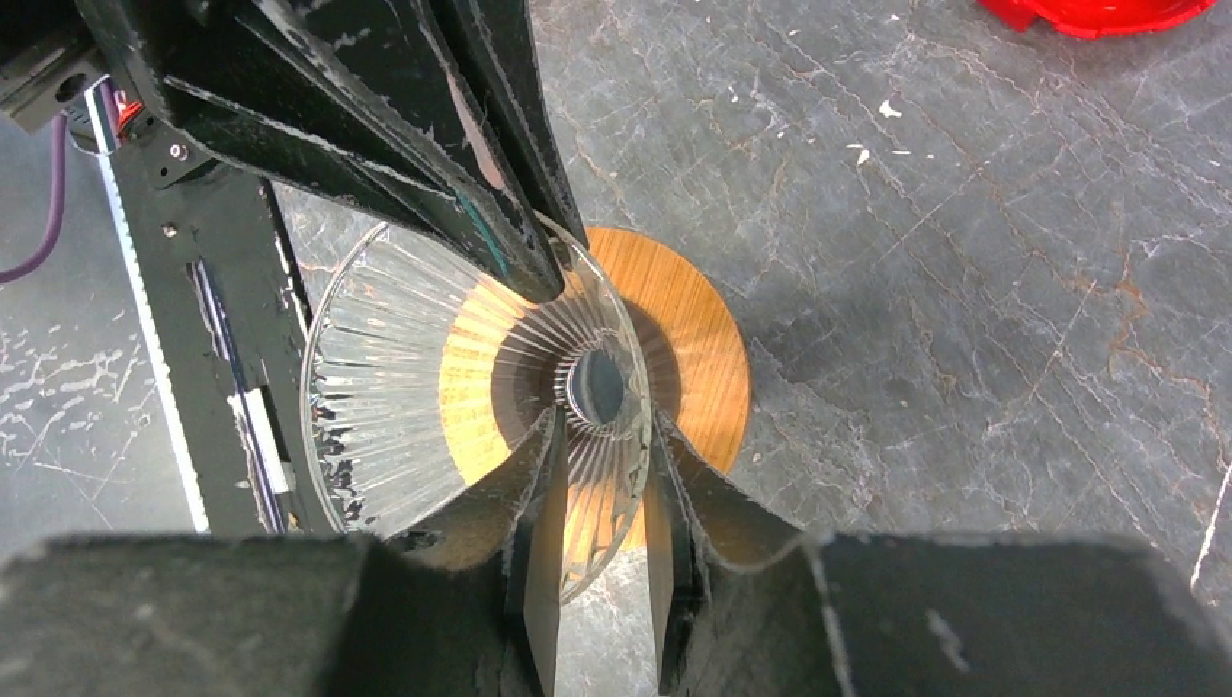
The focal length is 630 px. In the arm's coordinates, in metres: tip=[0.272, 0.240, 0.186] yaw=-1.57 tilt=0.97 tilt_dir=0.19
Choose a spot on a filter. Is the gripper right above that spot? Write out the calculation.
Filter: at (442, 359)
Going straight down, the gripper lands at: (637, 414)
Offset right in the image ≈ -0.059 m
Offset up in the image ≈ 0.016 m
Image right, in the arm's axes = (cos(yaw), sin(yaw)) = (cos(-1.57), sin(-1.57)) = (0.001, -1.000)
Image up, in the arm's axes = (-sin(yaw), cos(yaw)) = (1.000, 0.001)
Move = offset right × image right + offset up × image up = -0.059 × (0.001, -1.000) + 0.016 × (1.000, 0.001) = (0.016, 0.059) m
Goal = tip + move = (0.272, 0.240) + (0.016, 0.059) = (0.288, 0.299) m
Distance to move = √(0.016² + 0.059²) = 0.061 m
Lined up (within 0.02 m)? 0.061 ≥ 0.02, so no
